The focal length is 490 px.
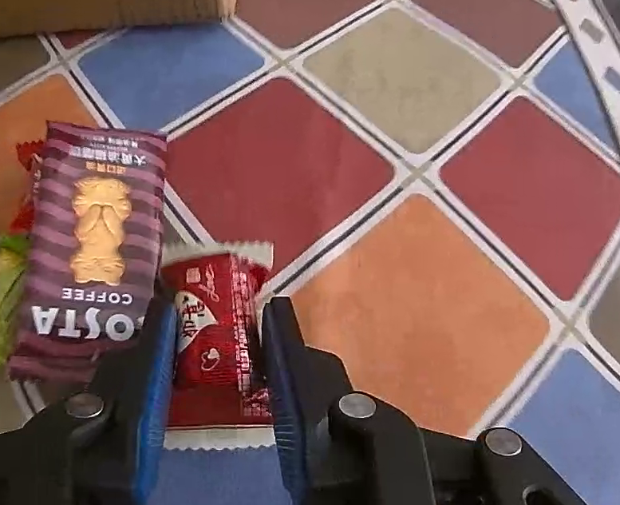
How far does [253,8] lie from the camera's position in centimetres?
21.3

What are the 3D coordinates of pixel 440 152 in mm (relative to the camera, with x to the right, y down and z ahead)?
(49, -36, 177)

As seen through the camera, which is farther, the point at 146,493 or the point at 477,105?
the point at 477,105

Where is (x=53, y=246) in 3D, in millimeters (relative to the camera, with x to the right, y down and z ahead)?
(-75, 0, 131)

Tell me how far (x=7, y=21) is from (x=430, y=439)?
0.816ft

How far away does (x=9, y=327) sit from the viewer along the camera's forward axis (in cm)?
12.9

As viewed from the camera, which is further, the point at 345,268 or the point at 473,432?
the point at 345,268

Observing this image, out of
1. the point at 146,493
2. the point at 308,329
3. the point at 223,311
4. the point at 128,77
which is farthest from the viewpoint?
the point at 128,77

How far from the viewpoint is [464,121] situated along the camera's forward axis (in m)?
0.184

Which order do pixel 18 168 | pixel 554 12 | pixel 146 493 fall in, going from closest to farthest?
pixel 146 493 → pixel 18 168 → pixel 554 12

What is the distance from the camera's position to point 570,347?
0.473ft

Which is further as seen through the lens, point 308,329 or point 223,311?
point 308,329

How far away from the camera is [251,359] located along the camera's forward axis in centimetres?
11.6

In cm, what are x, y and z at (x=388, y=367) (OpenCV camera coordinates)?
(2.4, 3.4, 14.2)

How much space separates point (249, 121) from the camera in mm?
181

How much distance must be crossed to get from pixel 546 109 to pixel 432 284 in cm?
10.0

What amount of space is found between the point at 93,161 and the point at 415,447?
0.409 ft

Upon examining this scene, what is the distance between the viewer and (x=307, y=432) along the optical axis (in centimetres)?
8.0

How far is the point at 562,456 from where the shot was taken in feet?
0.421

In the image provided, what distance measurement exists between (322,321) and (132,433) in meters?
0.081

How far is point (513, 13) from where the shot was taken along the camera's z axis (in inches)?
8.55

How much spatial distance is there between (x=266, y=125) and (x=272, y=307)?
0.294 feet

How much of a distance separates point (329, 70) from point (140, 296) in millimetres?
120
